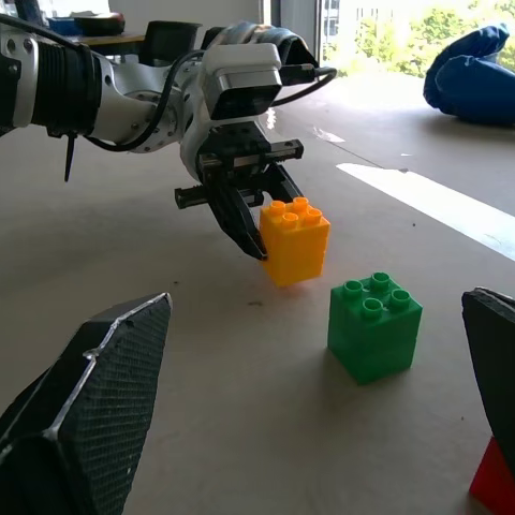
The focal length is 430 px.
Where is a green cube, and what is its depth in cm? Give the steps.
Pixel: (376, 317)
Edge pixels: (330, 325), (417, 331)
Size in pixels = √((417 - 330)² + (331 - 325)²) = 87 px
Physical size ≈ 4.1 cm
Distance = focal length · physical size / size in pixels = 430 · 4.1 / 87 = 20.3 cm
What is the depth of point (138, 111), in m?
0.31
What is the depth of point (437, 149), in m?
0.47
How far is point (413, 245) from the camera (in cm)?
30.0
